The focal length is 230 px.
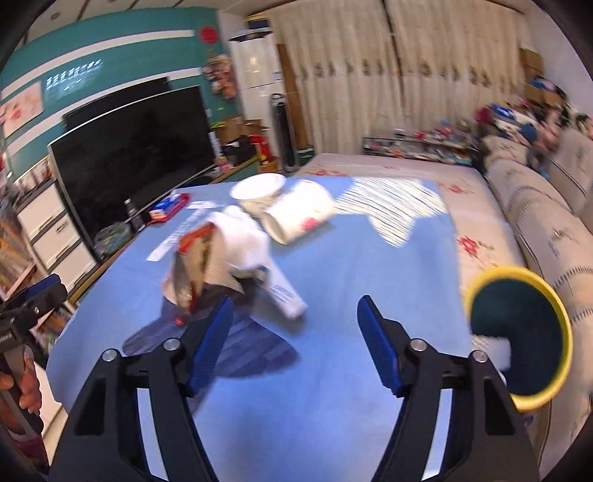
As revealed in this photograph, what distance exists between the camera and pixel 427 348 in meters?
0.065

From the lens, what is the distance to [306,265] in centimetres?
28.0

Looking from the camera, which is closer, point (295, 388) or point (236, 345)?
point (295, 388)

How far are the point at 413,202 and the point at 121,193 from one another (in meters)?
1.765

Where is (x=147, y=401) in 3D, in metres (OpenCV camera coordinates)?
(-0.150, 0.162, 0.153)

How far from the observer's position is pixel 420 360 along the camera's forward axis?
60 mm

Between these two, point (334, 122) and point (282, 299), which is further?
point (334, 122)

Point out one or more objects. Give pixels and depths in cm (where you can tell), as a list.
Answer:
- yellow-rimmed bin (500,273)
- tube (285,297): 20.2 cm

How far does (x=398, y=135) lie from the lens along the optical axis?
2151mm

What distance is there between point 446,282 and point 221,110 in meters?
2.646

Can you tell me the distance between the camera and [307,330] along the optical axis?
0.208m

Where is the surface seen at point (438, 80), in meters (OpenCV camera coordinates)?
(1.583, -1.785, 1.634)

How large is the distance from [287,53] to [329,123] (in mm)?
1091

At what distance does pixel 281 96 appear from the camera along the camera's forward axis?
6.744 feet

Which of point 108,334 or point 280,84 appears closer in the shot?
point 108,334

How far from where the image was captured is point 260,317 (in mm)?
229

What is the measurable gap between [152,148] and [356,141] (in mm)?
2212

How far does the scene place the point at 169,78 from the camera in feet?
4.888
